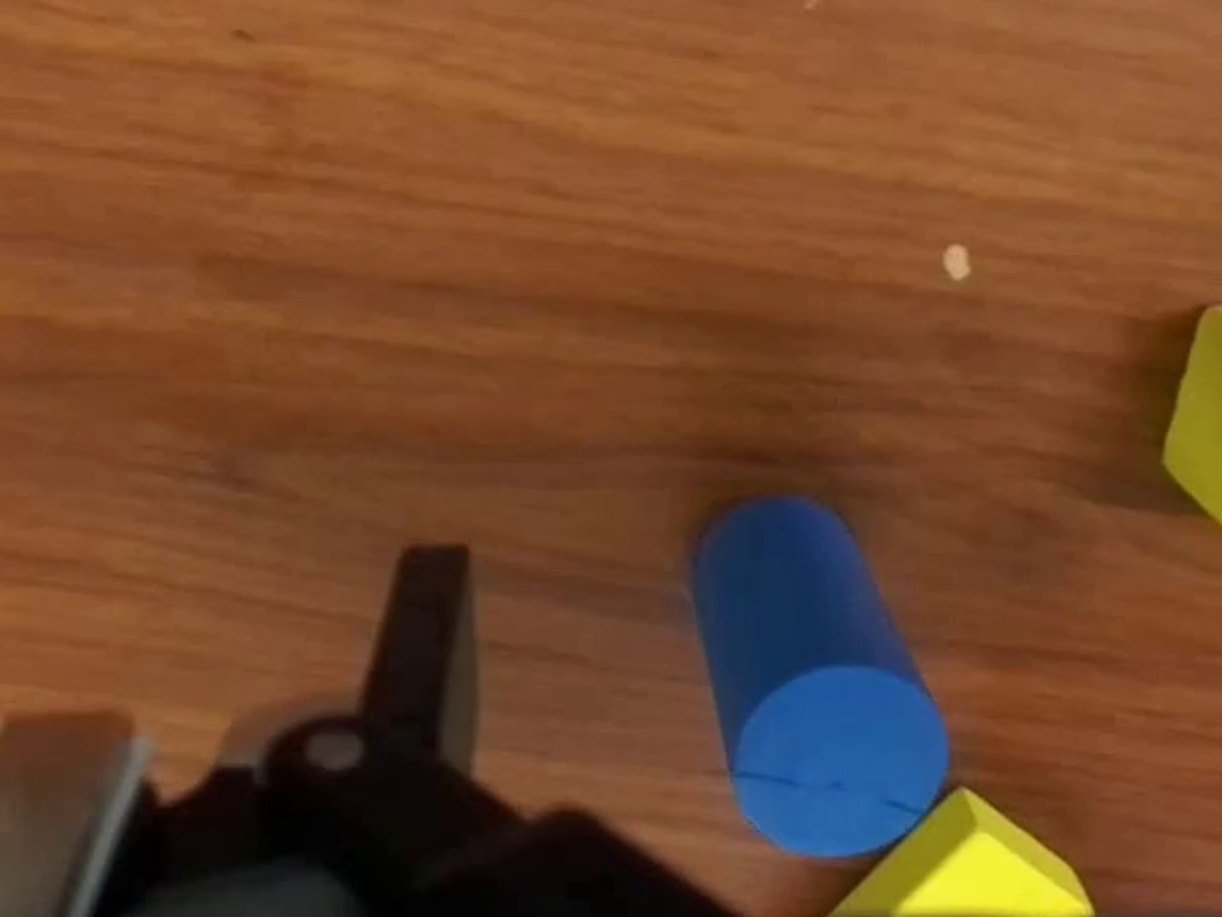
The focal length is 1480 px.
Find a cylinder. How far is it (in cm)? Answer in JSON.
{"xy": [833, 728], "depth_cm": 20.6}
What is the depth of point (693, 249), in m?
0.24
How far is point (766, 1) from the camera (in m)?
0.23
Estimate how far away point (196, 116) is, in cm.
23.2
